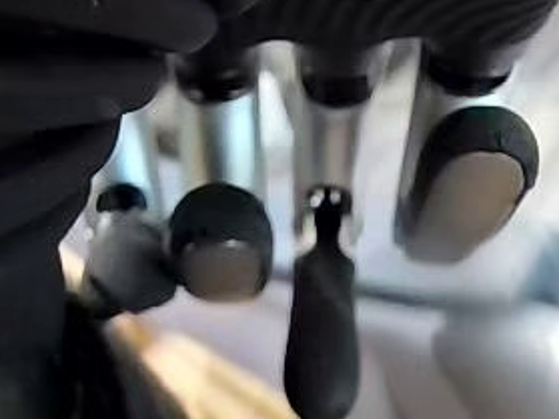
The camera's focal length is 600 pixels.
farther from camera (the spot at pixel (249, 119) vs the spot at pixel (493, 23))	spot at pixel (249, 119)
the spot at pixel (115, 97) ↔ the spot at pixel (463, 187) distance (metres)	0.065
viewer distance to the spot at pixel (463, 187) (metres)	0.107
